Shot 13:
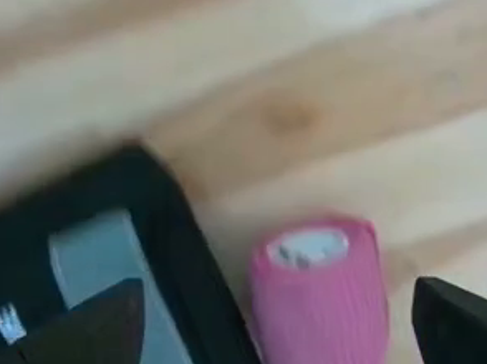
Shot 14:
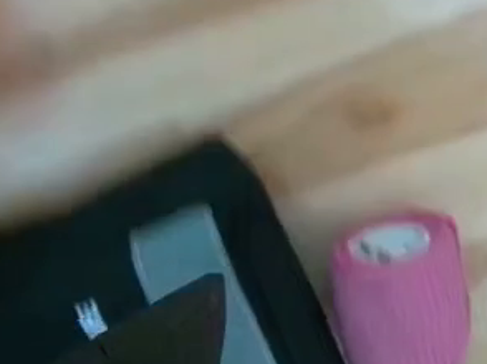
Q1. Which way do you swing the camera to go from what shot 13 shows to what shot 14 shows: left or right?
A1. Left

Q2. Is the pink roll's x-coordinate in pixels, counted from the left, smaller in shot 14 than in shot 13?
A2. No

